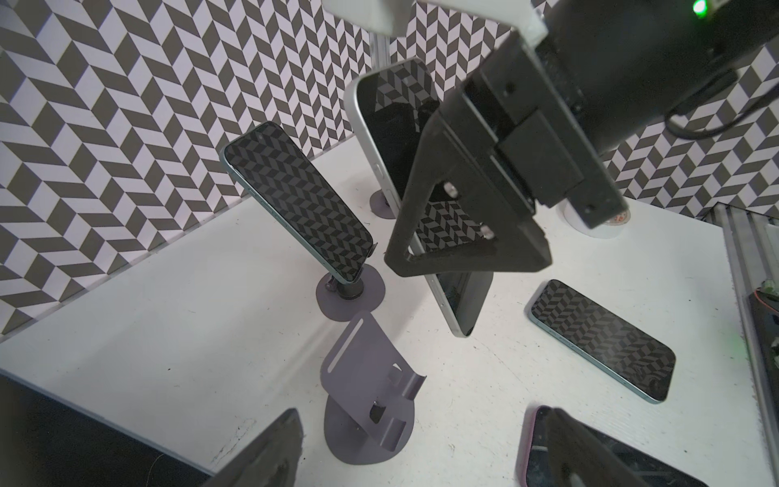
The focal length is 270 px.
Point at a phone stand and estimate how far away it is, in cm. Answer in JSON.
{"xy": [371, 384], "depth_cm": 19.8}
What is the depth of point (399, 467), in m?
0.230
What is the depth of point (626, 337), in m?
0.303
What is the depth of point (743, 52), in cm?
8.1
